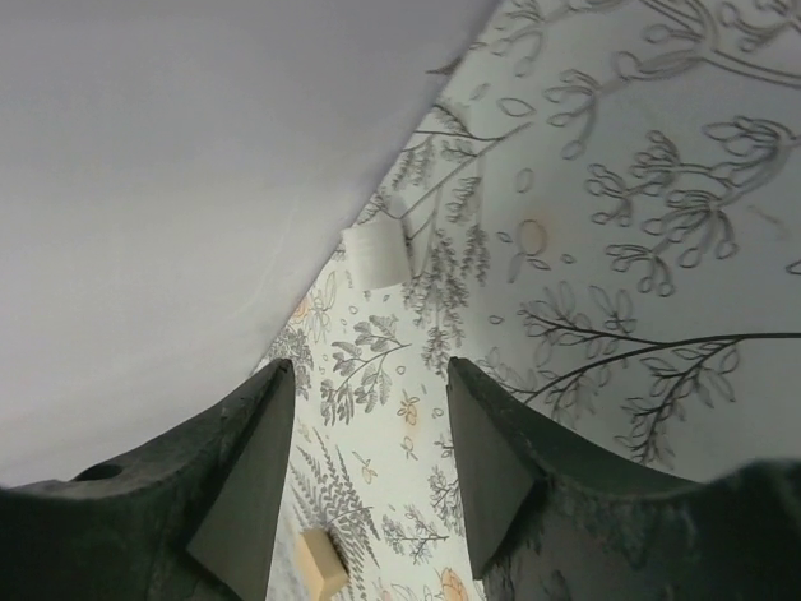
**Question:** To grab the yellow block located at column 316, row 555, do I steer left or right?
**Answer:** left

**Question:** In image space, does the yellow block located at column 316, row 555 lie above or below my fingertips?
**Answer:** below

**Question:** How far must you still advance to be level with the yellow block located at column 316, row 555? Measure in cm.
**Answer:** about 0.5 cm

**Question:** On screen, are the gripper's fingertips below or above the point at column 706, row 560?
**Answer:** above

